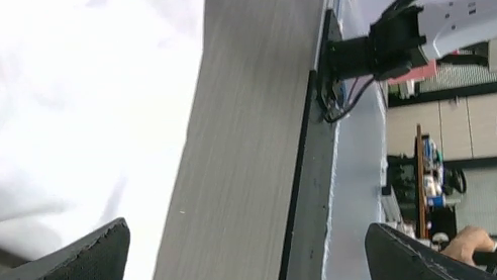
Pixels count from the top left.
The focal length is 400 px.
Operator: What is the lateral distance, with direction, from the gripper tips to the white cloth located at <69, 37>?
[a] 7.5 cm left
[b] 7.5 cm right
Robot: a
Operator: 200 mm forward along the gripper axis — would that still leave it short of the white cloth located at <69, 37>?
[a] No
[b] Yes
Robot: a
